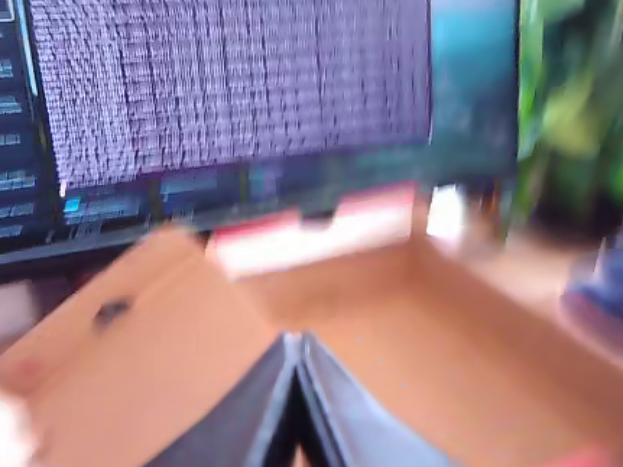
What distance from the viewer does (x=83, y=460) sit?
0.421 m

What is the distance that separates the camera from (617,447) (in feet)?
1.489

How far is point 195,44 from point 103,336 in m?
0.249

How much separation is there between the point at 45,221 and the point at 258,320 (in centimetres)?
20.2

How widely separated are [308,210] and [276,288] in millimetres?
79

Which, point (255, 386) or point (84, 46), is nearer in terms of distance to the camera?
point (255, 386)

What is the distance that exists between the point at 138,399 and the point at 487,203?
50.2 centimetres

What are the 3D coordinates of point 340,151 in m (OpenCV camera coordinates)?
(0.027, -0.077, 0.606)

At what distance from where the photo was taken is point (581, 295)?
2.422ft

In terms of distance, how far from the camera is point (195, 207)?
0.562 metres

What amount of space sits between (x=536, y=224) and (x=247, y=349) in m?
0.511

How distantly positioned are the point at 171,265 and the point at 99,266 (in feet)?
0.197

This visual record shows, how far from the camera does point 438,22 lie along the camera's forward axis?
2.022 feet

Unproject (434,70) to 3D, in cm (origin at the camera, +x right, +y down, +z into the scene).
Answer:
(11.7, -15.6, 62.6)

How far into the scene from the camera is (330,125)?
1.952ft

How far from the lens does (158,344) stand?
47.6 centimetres

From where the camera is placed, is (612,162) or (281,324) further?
(612,162)

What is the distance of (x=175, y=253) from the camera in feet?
1.795

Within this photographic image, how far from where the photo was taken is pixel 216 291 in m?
0.491

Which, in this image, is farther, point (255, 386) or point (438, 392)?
point (438, 392)

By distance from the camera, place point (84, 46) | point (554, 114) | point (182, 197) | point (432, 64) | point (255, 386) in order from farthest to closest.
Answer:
point (554, 114) → point (432, 64) → point (182, 197) → point (84, 46) → point (255, 386)

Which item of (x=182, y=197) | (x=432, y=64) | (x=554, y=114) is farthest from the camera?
(x=554, y=114)

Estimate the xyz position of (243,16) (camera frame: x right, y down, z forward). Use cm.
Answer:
(-5.6, -18.1, 53.7)
